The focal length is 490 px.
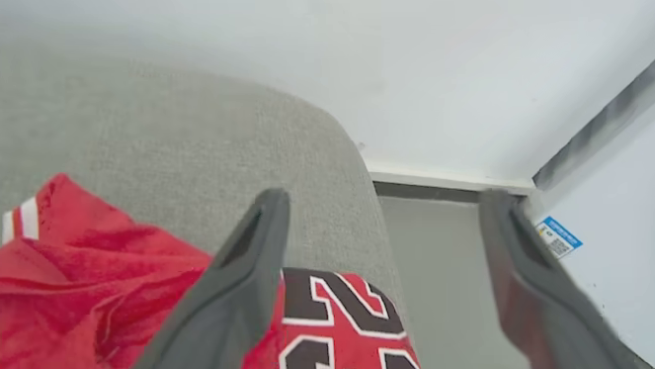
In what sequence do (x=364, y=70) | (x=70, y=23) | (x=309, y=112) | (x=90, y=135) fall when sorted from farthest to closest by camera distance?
(x=364, y=70)
(x=70, y=23)
(x=309, y=112)
(x=90, y=135)

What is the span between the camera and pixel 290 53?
0.550 meters

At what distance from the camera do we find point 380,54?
565mm

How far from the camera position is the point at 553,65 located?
2.000 feet

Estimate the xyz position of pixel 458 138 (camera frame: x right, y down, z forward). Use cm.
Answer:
(19.5, -6.8, 70.1)

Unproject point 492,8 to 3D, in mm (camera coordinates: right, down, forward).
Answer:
(188, -202, 531)

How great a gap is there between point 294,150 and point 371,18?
0.813 ft

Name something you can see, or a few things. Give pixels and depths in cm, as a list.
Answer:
- garment [16, 358]: 18.1 cm

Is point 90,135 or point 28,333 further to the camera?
point 90,135

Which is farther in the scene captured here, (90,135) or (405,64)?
(405,64)

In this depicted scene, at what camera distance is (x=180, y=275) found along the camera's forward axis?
0.206 meters

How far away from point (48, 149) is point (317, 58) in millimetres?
344

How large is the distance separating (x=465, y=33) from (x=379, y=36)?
0.341ft

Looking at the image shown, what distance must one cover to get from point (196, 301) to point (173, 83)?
297mm

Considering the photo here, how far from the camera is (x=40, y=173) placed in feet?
0.852

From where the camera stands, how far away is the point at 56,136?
27.9 cm

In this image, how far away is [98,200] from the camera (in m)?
0.221

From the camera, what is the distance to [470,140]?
0.708 m
